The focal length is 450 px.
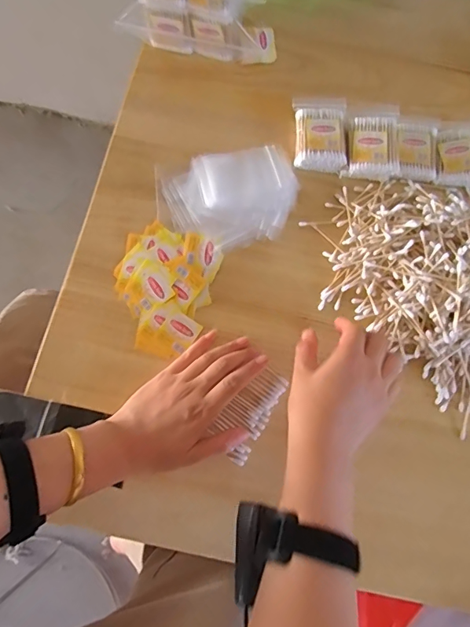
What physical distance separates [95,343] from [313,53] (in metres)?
0.473

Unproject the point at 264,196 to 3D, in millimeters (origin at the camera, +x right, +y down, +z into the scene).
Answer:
(35, -140, 517)

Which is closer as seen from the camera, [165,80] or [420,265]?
[420,265]

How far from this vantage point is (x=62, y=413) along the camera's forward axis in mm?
472

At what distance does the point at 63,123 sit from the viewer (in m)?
1.102

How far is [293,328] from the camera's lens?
501 mm

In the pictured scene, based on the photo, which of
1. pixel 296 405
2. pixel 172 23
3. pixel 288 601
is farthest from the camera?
pixel 172 23

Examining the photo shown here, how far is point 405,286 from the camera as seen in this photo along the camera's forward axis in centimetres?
48.0

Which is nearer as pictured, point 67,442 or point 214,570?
point 67,442

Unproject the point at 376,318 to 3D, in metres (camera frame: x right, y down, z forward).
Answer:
(0.155, 0.004, 0.493)

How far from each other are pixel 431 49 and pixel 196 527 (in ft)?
2.188

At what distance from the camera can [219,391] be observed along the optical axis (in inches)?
17.25

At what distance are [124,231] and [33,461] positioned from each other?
0.865ft

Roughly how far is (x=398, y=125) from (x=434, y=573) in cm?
49.2

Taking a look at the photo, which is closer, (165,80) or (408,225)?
(408,225)

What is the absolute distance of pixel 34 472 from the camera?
36.3cm

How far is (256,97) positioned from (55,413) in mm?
445

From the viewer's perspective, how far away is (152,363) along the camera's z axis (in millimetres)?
487

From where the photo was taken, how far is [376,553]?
0.443 meters

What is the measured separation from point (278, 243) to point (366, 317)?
13.0cm

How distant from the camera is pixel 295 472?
1.188 feet

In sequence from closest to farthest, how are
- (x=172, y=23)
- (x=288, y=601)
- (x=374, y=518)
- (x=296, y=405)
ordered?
(x=288, y=601), (x=296, y=405), (x=374, y=518), (x=172, y=23)

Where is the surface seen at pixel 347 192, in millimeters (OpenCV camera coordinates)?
(138, -150, 533)
